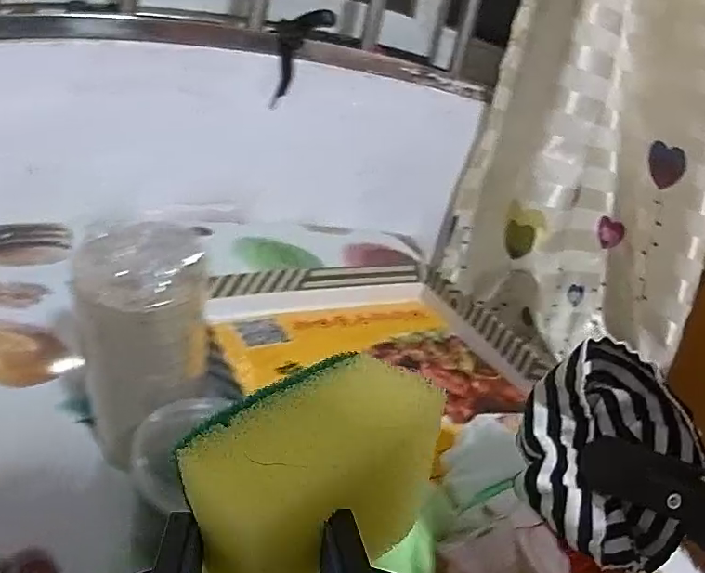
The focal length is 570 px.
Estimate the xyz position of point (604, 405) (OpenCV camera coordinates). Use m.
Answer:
(0.089, 0.038, 0.185)

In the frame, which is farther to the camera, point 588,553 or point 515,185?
point 515,185

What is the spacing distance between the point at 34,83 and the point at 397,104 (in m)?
0.423

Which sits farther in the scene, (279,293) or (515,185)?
(515,185)

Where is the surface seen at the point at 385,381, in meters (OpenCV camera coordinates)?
(0.008, 0.022, 0.131)

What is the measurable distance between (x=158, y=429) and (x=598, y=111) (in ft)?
2.221

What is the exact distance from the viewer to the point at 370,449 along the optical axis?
116mm

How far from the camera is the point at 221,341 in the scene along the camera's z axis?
0.413m

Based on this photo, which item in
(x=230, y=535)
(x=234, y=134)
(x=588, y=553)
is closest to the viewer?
(x=230, y=535)

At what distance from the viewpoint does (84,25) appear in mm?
488

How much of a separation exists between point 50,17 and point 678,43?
75.7cm

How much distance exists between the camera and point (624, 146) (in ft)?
2.473

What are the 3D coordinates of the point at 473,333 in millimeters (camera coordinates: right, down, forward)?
(104, 38, 484)

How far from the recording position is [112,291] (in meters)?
0.238

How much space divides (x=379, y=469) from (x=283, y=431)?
0.076 ft

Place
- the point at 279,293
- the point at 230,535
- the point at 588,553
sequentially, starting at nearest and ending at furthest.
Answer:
the point at 230,535, the point at 588,553, the point at 279,293

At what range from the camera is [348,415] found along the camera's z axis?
12.0 cm

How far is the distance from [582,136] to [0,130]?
26.80 inches

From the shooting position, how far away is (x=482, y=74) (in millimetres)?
783

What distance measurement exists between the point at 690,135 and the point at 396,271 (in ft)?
1.595

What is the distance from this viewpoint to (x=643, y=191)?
0.740 meters

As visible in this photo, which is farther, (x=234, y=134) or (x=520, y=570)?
(x=234, y=134)

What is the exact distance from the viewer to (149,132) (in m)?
0.569
